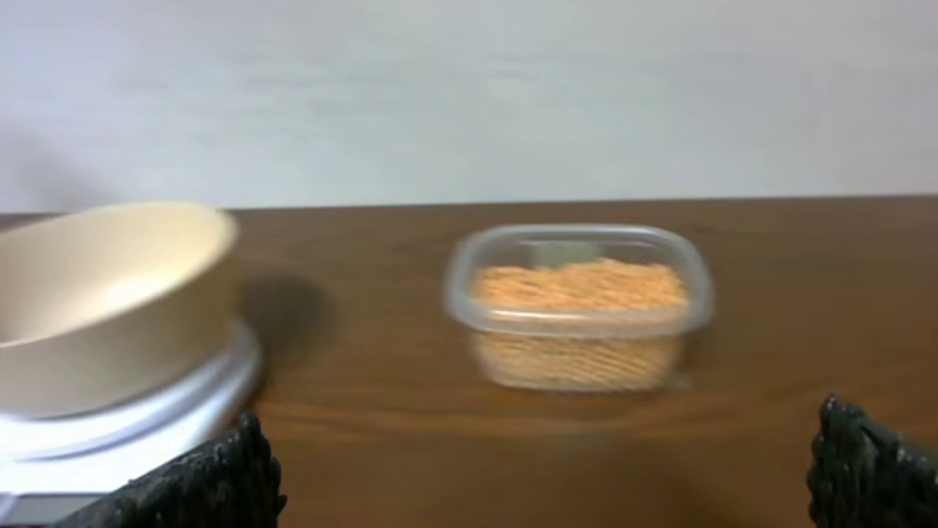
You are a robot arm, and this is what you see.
Query: Need the left-right offset of the scale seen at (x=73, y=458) wrt the fingertips.
Result: left: 9.7 inches
Query: how much distance between gripper fingers and the bowl seen at (x=118, y=273)
Result: ~15.9 inches
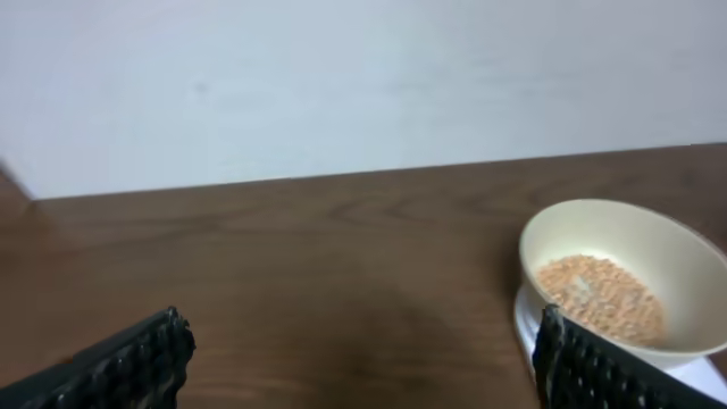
Query: Need the left-right offset of the white bowl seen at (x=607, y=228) wrt the fingertips.
Result: right: 10.0 inches
